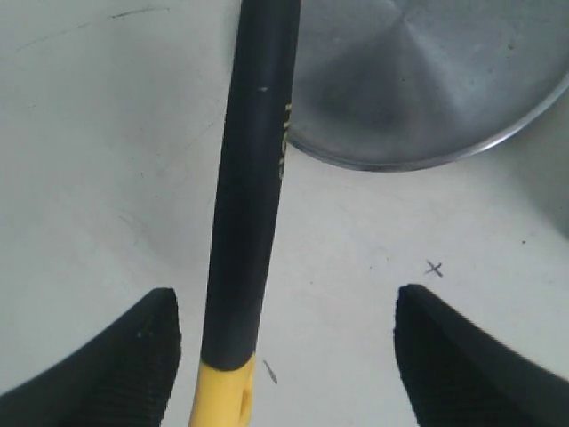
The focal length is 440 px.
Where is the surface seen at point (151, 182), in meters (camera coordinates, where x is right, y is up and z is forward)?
(-0.094, 0.010, 0.314)

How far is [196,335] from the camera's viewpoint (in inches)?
10.63

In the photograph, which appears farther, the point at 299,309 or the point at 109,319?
the point at 109,319

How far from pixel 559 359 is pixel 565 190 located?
0.076 meters

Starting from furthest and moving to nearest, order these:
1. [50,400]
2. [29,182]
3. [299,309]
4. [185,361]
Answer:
[29,182]
[185,361]
[299,309]
[50,400]

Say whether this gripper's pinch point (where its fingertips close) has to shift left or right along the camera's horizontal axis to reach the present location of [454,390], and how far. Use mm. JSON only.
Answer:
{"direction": "right", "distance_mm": 30}

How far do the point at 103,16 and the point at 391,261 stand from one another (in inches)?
12.63

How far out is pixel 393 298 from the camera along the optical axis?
22.8 centimetres

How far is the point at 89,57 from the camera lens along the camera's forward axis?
37.6cm

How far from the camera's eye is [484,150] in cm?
22.7

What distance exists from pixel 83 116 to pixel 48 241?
10.4 centimetres

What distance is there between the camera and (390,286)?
23.0 cm

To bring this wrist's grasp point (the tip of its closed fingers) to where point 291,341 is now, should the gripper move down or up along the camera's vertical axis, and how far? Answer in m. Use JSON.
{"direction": "down", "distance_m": 0.047}

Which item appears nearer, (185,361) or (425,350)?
(425,350)

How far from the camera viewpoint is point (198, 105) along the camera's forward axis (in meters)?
0.314

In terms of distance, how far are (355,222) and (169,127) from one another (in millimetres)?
158

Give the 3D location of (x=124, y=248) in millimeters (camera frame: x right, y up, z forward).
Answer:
(-111, -37, 310)

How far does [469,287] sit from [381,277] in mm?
43

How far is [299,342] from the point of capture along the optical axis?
0.796 ft

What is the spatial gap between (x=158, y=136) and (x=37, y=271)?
0.467 ft

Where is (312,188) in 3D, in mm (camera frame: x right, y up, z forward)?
(18, 5, 262)

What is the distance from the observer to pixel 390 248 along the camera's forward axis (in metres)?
0.234

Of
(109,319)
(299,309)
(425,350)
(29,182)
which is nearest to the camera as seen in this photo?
(425,350)

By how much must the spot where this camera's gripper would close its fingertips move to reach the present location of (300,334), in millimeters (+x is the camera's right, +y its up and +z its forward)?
(8, -43, 123)

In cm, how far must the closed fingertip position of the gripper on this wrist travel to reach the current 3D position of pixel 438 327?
4.2

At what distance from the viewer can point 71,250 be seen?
0.331 metres

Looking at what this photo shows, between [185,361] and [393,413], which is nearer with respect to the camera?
[393,413]
